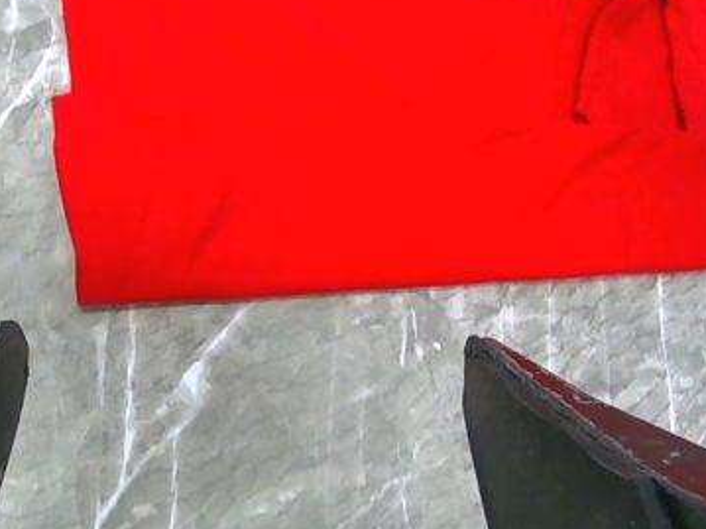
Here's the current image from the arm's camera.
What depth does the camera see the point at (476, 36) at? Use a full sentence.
The photo places the point at (476, 36) at a depth of 45.3 cm.
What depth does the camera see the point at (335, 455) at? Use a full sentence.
The photo places the point at (335, 455) at a depth of 33.7 cm.
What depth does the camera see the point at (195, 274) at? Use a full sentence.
The photo places the point at (195, 274) at a depth of 33.2 cm.
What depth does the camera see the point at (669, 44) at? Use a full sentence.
The photo places the point at (669, 44) at a depth of 51.8 cm.
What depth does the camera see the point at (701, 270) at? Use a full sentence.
The photo places the point at (701, 270) at a depth of 46.8 cm.
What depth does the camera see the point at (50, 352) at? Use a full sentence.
The photo places the point at (50, 352) at a depth of 30.1 cm.
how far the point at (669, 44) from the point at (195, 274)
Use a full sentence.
The distance separating the point at (669, 44) and the point at (195, 274) is roughly 36.1 cm.
